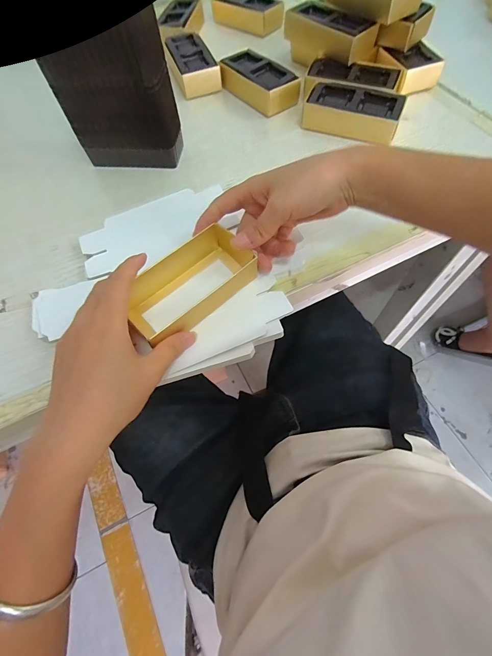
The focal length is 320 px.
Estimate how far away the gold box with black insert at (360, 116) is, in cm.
39.8
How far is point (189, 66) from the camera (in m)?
0.46
